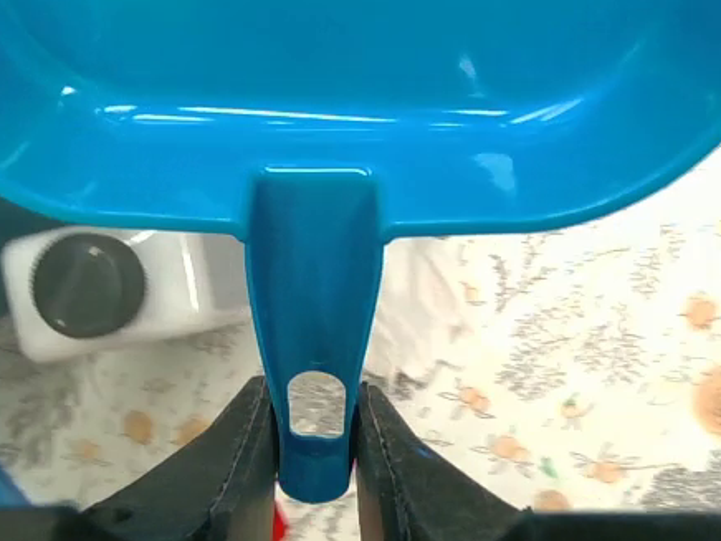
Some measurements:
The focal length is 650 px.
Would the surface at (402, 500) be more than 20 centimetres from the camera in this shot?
No.
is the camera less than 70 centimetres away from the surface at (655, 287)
Yes.
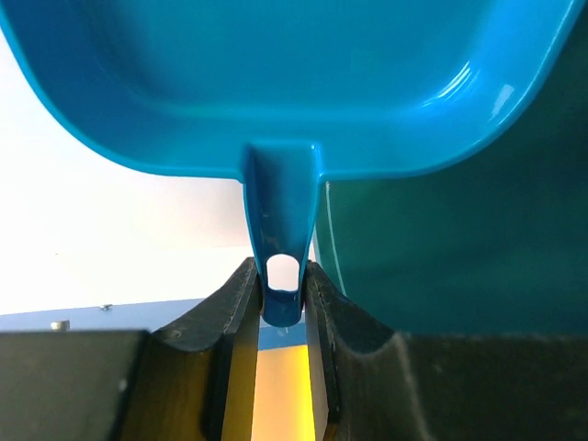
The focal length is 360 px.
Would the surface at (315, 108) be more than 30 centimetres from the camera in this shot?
No.
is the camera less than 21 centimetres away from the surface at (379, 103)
Yes.
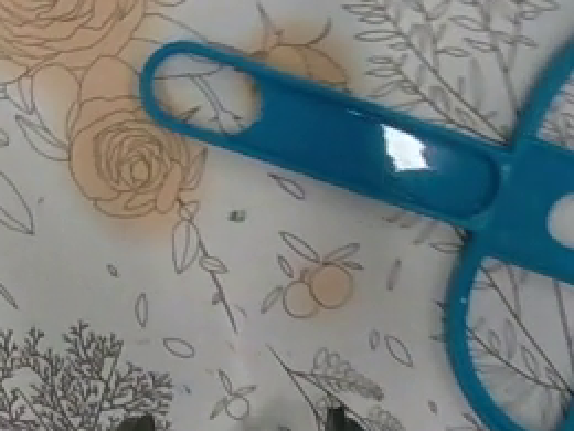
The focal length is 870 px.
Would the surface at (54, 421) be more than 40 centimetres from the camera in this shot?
No.
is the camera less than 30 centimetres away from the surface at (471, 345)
Yes.
